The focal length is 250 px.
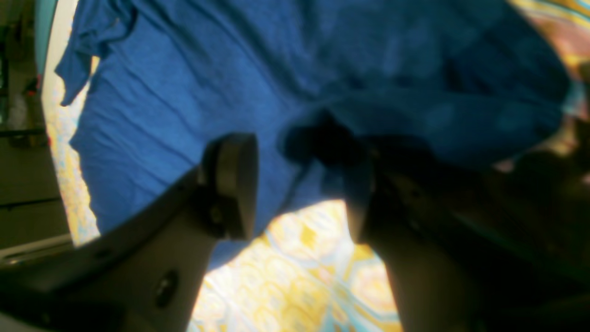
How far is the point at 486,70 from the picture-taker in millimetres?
105

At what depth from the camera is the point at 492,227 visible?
4.34 inches

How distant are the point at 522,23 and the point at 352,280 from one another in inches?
6.09

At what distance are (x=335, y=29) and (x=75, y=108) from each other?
2.089 feet

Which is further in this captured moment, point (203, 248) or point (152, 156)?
point (152, 156)

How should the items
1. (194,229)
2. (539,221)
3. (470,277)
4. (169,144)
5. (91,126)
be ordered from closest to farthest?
(470,277) < (194,229) < (539,221) < (169,144) < (91,126)

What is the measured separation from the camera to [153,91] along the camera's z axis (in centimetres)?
29.4

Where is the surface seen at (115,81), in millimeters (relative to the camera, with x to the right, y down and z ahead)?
(-257, -121, 359)

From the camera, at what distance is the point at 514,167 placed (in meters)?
0.105

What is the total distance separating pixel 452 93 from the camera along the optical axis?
10.1 cm

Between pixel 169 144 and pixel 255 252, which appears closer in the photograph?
pixel 255 252

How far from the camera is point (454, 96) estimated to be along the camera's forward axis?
10.0cm

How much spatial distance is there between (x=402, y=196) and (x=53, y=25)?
87.1 centimetres

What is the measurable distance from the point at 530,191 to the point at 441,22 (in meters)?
0.083

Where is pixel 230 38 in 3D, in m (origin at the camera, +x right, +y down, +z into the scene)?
(-0.053, -0.103, 0.204)

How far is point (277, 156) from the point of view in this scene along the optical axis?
6.85 inches

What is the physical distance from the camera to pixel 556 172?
0.322 feet

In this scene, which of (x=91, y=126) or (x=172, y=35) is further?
(x=91, y=126)

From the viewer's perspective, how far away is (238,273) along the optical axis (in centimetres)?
24.3

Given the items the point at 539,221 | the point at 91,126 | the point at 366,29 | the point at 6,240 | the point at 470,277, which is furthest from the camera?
the point at 6,240

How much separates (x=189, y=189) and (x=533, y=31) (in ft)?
0.461

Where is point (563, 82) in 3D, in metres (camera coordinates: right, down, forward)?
(0.101, -0.031, 0.093)

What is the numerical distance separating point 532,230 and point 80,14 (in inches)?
24.14
